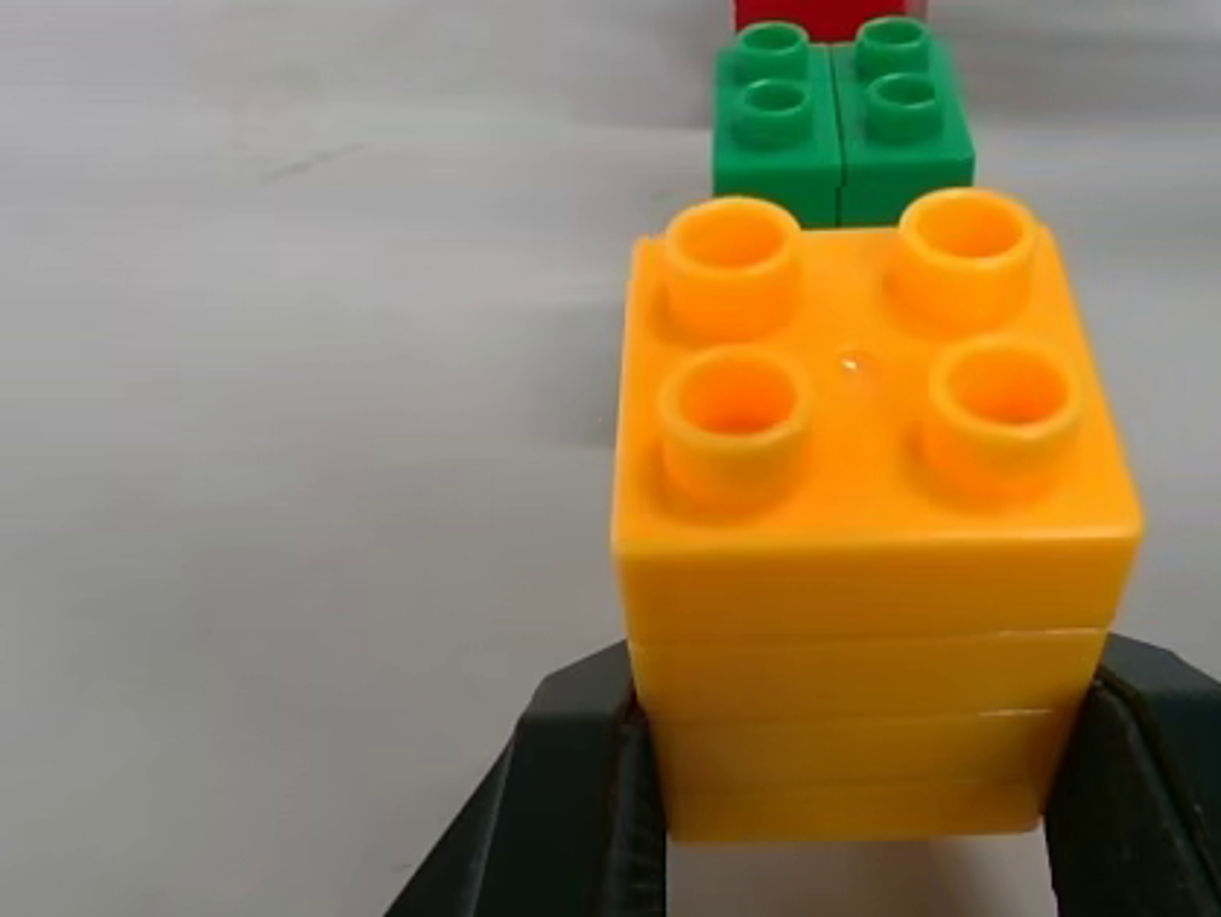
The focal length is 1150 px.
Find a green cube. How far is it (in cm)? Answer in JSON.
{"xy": [906, 141], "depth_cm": 14.4}
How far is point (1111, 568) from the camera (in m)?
0.073
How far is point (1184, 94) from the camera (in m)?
0.217
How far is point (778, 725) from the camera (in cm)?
8.5
